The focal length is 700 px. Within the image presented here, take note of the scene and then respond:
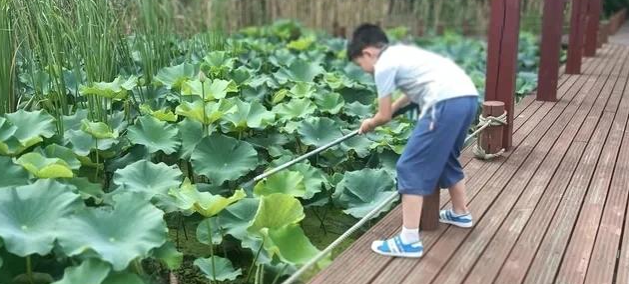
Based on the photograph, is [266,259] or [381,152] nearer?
[266,259]

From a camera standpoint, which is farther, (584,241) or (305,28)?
(305,28)

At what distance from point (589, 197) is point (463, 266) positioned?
37.5 inches

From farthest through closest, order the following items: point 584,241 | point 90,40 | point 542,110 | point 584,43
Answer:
1. point 584,43
2. point 542,110
3. point 90,40
4. point 584,241

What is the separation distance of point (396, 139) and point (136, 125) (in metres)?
1.25

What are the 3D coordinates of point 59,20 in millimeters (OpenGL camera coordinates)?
(-1170, 556, -3175)

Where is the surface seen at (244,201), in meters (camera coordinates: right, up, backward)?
(-0.25, -0.21, -2.51)

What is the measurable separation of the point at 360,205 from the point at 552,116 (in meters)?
2.22

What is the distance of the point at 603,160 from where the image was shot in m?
3.46

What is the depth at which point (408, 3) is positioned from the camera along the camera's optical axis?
10513 mm

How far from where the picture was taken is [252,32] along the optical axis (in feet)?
26.1

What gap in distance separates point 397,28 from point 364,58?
762 cm

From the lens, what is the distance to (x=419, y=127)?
7.24 ft

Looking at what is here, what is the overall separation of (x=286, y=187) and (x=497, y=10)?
1.54 m

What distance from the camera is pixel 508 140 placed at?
3593mm

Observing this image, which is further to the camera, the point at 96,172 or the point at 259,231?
the point at 96,172

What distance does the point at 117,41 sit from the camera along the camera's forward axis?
389cm

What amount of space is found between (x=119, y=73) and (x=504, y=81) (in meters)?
2.09

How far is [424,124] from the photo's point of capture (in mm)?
2188

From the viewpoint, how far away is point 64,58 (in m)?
3.53

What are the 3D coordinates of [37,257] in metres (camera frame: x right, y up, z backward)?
(-0.86, -0.36, -2.13)

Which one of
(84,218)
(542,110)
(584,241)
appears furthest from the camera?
(542,110)

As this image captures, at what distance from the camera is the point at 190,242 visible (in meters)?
2.88
